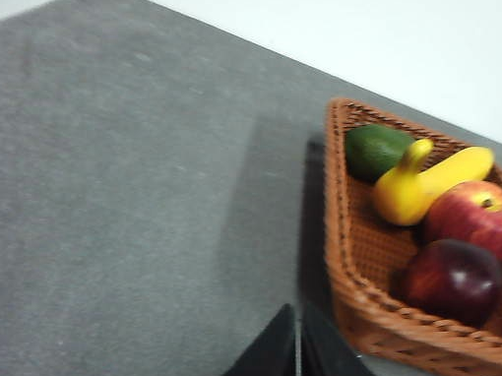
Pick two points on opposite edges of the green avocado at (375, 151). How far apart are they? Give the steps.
Actual size ~ 5.8 cm
Edges: (366, 182), (384, 126)
Size in pixels = sqrt((384 - 366)**2 + (182 - 126)**2) = 59 px
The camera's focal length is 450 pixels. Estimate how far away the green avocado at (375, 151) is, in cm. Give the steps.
Distance = focal length * actual size / size in pixels = 450 * 5.8 / 59 = 44.2 cm
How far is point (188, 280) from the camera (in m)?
0.280
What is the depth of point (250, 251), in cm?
32.0
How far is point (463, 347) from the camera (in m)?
0.246
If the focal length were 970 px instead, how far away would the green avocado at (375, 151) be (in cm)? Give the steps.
Distance = focal length * actual size / size in pixels = 970 * 5.8 / 59 = 95.4 cm
